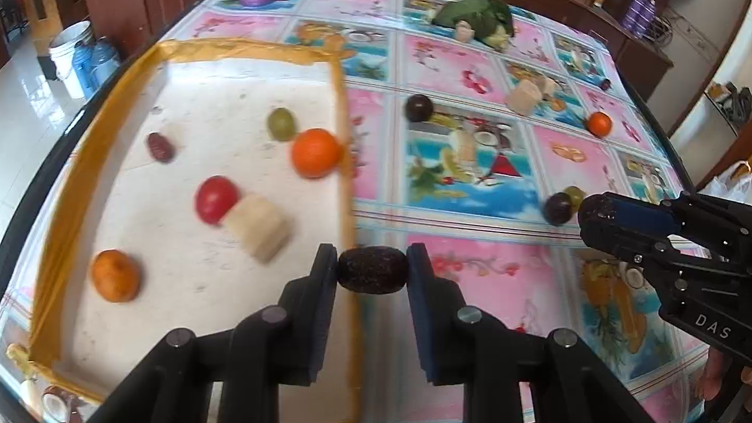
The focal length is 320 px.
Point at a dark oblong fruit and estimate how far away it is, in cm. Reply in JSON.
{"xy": [372, 271], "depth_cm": 11.4}
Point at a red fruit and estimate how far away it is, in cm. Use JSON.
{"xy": [216, 199], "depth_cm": 18.0}
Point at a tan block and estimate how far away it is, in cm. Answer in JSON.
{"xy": [259, 228], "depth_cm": 16.4}
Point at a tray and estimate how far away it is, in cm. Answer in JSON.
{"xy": [343, 134], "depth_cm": 22.3}
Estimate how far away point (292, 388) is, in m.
0.14
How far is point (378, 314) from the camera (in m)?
0.18
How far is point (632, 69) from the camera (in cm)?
110.0
